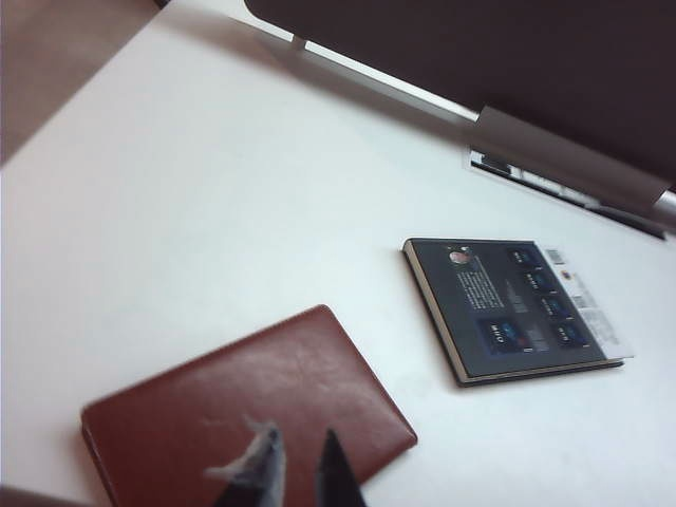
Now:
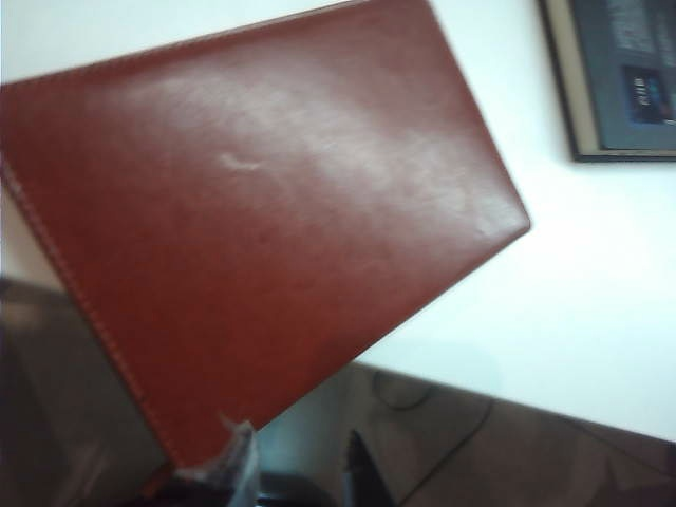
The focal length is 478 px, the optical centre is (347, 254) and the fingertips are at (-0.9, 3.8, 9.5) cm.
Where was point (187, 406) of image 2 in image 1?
out of view
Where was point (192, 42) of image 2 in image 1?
[192, 360]
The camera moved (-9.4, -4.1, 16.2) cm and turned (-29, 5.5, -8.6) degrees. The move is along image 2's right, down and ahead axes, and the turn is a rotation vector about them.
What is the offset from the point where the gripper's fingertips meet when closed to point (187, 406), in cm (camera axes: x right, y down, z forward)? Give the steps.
Same point in image 1: out of view, so can't triangulate
Depth ~ 17.0 cm
Right of the camera = (x - centre x) * depth / focal length = (187 - 347) * 17.0 / 478 = -5.7 cm
Down from the camera = (y - centre y) * depth / focal length = (406 - 254) * 17.0 / 478 = 5.4 cm
Offset = (right, down, depth) - fingertips = (-5.7, 5.4, 17.0) - (-0.9, 3.8, 9.5) = (-4.8, 1.6, 7.5) cm
Is that point where the fingertips would close? no
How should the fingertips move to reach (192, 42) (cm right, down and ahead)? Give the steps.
Same point in image 1: (192, 360)
Lens distortion: small
Without the rotation = (192, 360) rotated by (29, -5.5, 8.6) degrees = (137, 82)
Disparity in x = 137 - 192 = -55 px
Pixels from centre = 137 - 347 = -210 px
Depth = (focal length * move right - pixels from centre * move ahead) / disparity = (478 * (-9.4) - (-210) * 16.2) / (-55) = (-4493.2 - (-3402)) / (-55) = -1091.2 / (-55) = 19.8 cm
Right of the camera = (x - centre x) * depth / focal length = (192 - 347) * 19.8 / 478 = -6.4 cm
Down from the camera = (y - centre y) * depth / focal length = (42 - 254) * 19.8 / 478 = -8.8 cm
Offset = (right, down, depth) - fingertips = (-6.4, -8.8, 19.8) - (-0.9, 3.8, 9.5) = (-5.5, -12.6, 10.3) cm
Is that point where the fingertips would close? no
